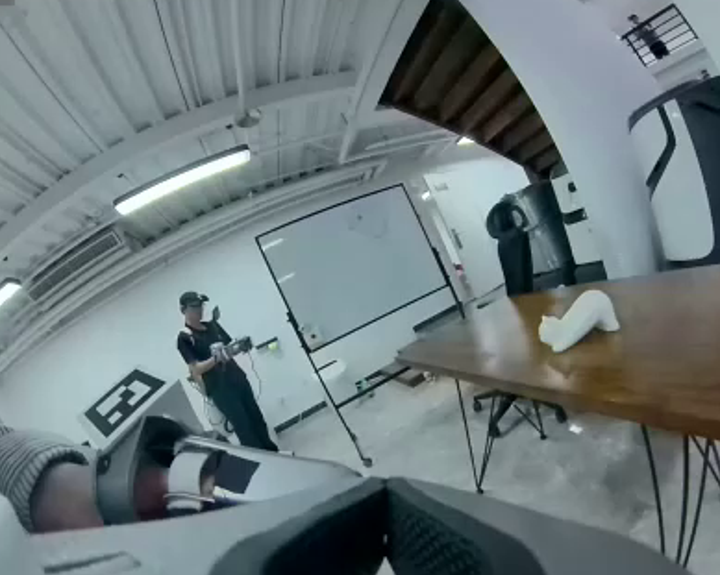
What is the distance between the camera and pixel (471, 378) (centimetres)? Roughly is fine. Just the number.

57

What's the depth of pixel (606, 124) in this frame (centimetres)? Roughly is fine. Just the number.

117

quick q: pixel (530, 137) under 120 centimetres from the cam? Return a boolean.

False

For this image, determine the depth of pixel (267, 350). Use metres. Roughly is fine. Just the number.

3.18

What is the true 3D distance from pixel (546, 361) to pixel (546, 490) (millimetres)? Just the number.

824

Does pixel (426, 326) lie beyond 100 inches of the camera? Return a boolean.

True

